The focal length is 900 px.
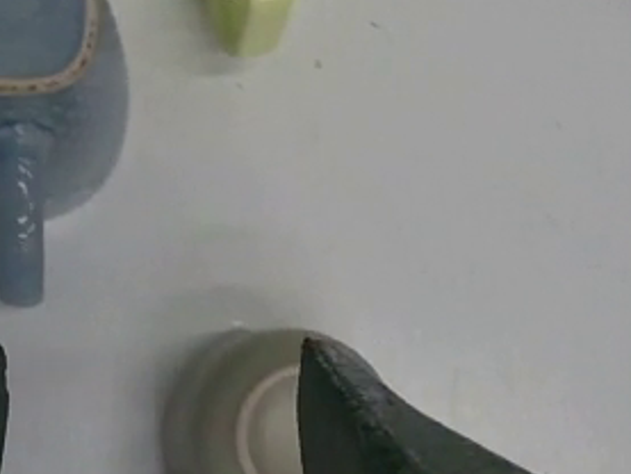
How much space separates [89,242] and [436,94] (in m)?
0.135

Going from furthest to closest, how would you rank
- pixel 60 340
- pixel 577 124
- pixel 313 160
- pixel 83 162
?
pixel 577 124, pixel 313 160, pixel 60 340, pixel 83 162

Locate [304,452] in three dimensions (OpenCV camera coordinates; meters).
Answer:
(-0.002, 0.034, 0.140)

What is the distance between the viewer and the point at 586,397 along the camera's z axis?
0.325 metres

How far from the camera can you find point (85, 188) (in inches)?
10.84

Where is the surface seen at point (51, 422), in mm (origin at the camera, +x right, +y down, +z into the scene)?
(-83, 59, 272)

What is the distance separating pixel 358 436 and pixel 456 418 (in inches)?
8.47

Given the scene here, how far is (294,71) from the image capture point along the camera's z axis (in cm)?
31.9

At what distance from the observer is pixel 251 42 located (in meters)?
0.279

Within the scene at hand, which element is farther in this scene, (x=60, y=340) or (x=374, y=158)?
(x=374, y=158)

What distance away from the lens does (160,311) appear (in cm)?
28.9

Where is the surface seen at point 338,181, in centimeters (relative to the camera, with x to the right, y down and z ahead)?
(0.7, -1.9, 31.6)

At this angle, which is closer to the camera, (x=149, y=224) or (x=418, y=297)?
(x=149, y=224)

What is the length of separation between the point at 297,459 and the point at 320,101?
13.3 cm

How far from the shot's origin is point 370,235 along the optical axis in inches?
12.40

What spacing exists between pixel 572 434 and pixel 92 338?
16.6 cm

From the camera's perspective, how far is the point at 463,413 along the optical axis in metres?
0.312

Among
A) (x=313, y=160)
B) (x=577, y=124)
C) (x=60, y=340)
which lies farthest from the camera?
(x=577, y=124)

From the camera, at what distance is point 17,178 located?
218mm

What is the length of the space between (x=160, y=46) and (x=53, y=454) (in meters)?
0.142

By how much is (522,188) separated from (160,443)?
0.157 metres

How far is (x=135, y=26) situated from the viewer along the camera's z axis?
307 mm
